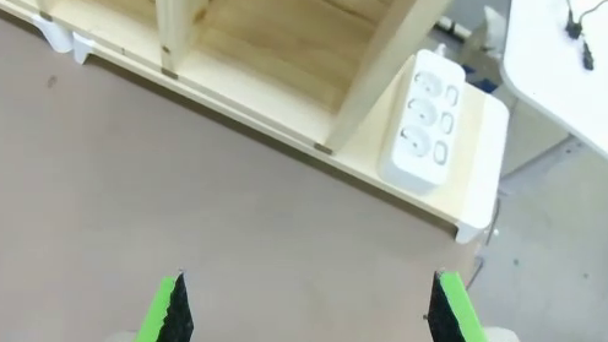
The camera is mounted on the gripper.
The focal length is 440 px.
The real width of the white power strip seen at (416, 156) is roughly 8 centimetres.
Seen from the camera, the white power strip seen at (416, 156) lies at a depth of 47 centimetres.
